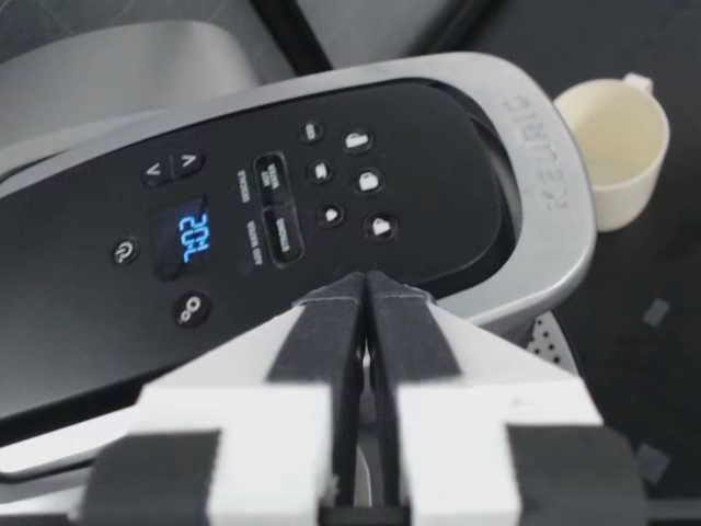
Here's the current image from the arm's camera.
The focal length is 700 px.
* **lens-to-pixel column 108, row 373 distance:** 200 millimetres
* **camera-nearest of pixel column 191, row 104 and pixel column 638, row 302:** Pixel column 191, row 104
* **spatial distance pixel column 125, row 377 to pixel column 191, row 104:** 96 millimetres
* **depth reading for pixel column 125, row 377:** 199 millimetres
* **depth of pixel column 54, row 377:** 205 millimetres
* **pixel column 198, row 322 depth estimate:** 199 millimetres
* **distance camera to pixel column 193, row 179:** 220 millimetres
